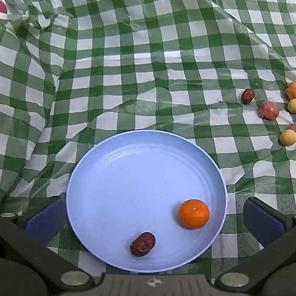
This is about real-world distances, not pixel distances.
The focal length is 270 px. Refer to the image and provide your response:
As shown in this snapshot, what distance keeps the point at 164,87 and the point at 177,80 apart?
30 millimetres

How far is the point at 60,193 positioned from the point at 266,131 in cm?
32.6

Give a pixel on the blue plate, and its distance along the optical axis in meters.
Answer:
[128, 167], 0.369 meters

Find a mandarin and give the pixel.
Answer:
(194, 213)

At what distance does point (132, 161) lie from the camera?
37.4 centimetres

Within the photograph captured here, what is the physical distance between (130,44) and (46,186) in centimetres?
34.2

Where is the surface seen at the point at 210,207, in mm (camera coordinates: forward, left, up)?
(329, -78, -74)

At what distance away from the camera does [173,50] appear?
0.530 m

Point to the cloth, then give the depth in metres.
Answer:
(164, 16), 0.511 metres

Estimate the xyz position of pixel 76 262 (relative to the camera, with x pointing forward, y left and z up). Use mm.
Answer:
(291, 83, -135)

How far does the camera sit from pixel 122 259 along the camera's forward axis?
29.1 centimetres

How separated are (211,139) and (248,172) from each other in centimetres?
7.8

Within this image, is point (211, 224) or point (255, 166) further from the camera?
point (255, 166)

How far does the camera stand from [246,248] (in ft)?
0.989

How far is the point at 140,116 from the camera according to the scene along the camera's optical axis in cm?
43.3

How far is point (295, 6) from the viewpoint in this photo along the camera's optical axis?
52.0 centimetres

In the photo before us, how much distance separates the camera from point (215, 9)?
1.508 ft

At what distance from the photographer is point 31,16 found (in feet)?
1.436

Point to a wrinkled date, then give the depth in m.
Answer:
[143, 244], 0.291 m

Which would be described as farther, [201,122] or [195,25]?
[195,25]

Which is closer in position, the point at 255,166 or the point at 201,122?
the point at 255,166
